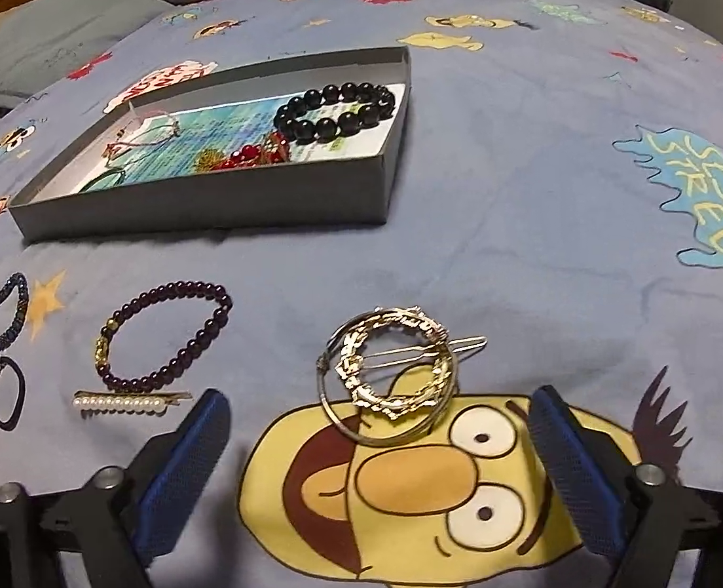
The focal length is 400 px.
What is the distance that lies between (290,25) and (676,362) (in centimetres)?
66.8

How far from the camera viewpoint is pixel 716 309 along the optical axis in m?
0.13

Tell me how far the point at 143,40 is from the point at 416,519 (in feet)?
3.26

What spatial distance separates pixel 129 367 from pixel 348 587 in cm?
12.6

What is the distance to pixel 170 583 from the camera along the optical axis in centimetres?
10.5

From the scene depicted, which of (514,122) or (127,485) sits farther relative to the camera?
(514,122)

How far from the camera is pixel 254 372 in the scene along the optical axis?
14.6 cm

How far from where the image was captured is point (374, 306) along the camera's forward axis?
0.501 ft

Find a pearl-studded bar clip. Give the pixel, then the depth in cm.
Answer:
(131, 402), 14.4 cm

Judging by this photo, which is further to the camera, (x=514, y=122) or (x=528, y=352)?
(x=514, y=122)

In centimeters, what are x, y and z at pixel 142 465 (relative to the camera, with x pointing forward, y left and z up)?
(7.1, 4.7, -3.6)

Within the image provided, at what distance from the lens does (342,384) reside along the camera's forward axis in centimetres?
14.0

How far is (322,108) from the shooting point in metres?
0.29

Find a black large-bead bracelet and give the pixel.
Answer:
(334, 111)

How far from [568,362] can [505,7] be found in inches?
26.31

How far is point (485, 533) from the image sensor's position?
10.0cm

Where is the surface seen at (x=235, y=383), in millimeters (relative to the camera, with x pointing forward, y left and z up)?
(145, 48, -34)

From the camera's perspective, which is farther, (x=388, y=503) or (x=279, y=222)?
(x=279, y=222)

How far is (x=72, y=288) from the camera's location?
19.6 cm
